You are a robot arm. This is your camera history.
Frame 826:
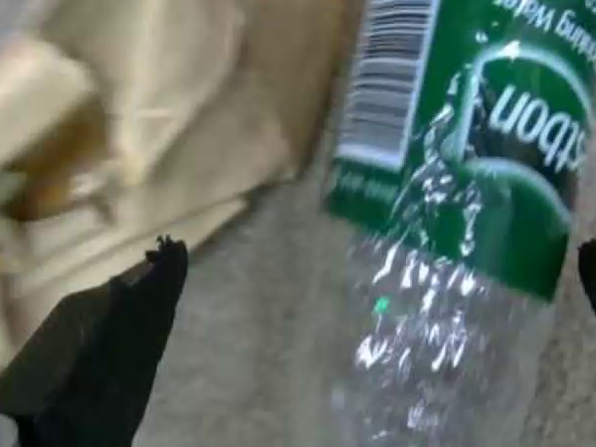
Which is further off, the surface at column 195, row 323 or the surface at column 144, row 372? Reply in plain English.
The surface at column 195, row 323 sits farther back.
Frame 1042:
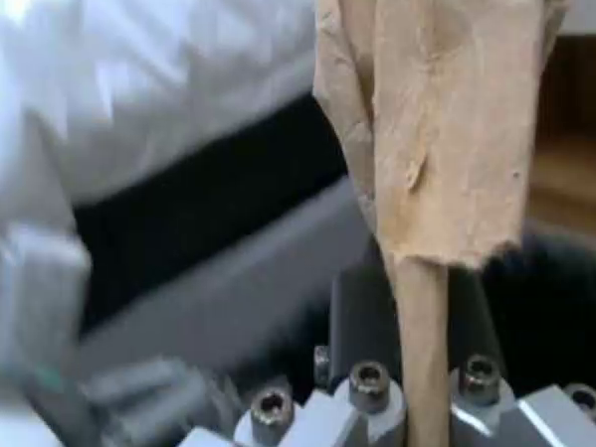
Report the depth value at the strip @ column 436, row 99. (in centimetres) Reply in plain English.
The camera is 9.5 cm from the strip @ column 436, row 99.
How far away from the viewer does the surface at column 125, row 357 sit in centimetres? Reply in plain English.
Looks like 68.6 cm.
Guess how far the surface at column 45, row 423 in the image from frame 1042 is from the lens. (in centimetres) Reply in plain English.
About 19.3 cm.
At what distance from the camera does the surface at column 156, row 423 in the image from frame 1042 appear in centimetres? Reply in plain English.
Roughly 19.3 cm from the viewpoint.
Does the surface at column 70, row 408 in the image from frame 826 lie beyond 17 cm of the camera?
No
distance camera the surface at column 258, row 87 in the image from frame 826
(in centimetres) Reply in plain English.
About 13.9 cm from the camera.
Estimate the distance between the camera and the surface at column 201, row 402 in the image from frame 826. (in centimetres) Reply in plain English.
Close to 15.1 cm.
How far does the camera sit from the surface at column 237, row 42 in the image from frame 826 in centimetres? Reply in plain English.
The surface at column 237, row 42 in the image from frame 826 sits about 13.1 cm away.
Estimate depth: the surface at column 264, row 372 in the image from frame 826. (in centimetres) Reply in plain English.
Estimated at 14.8 cm.
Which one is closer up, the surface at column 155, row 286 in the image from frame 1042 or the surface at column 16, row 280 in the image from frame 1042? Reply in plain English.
Looks like the surface at column 16, row 280 in the image from frame 1042.
